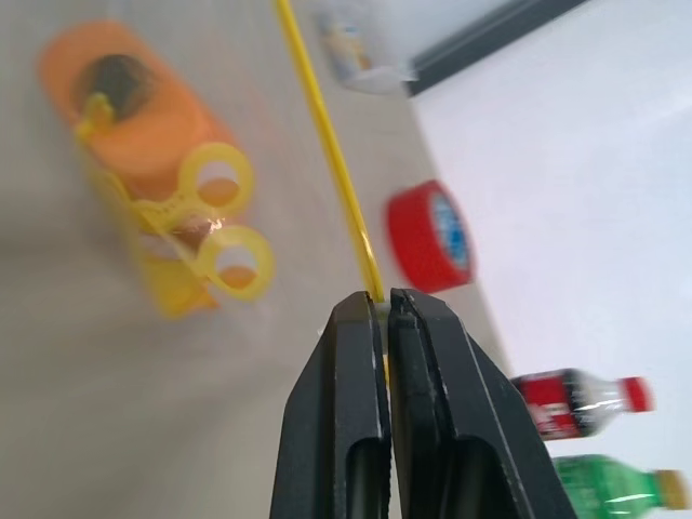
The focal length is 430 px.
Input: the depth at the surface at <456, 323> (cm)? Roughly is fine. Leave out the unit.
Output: 8
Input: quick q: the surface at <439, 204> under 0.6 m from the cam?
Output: yes
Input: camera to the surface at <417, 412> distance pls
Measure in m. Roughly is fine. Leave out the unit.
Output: 0.06
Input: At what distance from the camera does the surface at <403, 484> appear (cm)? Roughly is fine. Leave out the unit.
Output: 7
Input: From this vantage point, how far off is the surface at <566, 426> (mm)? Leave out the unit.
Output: 349
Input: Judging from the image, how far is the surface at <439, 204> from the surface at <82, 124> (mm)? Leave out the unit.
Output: 325
